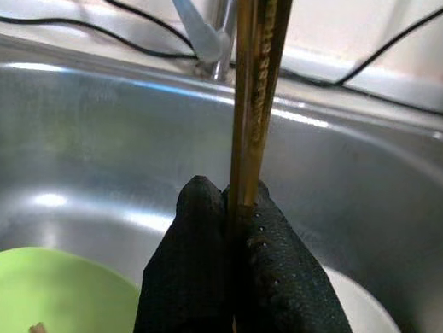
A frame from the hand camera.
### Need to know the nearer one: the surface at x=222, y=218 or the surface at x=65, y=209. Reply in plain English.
The surface at x=222, y=218 is in front.

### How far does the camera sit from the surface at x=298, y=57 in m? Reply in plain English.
The surface at x=298, y=57 sits about 0.405 m away.

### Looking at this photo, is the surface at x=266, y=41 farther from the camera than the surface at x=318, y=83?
No

